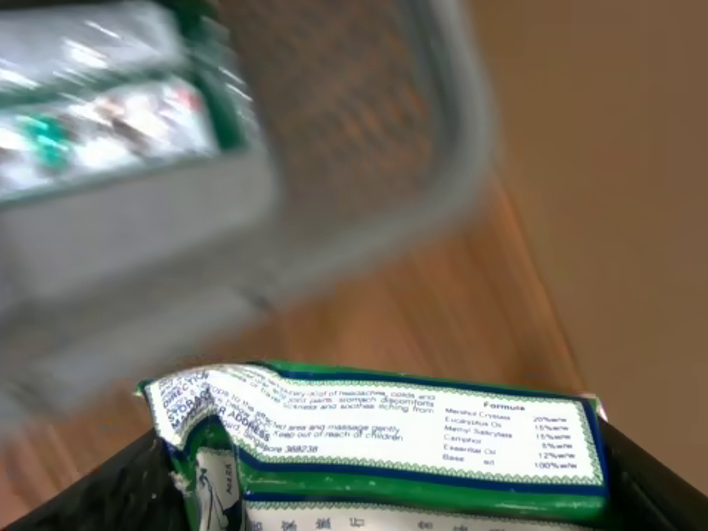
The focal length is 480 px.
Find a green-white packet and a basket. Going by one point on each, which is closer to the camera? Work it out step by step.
Green-white packet: at (300, 466), depth ≈ 6.9 cm
Basket: at (80, 285), depth ≈ 37.5 cm
Compare the depths: 6.9 < 37.5
Closer: green-white packet
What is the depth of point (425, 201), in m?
0.279
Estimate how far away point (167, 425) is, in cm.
7.5
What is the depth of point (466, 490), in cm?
6.7
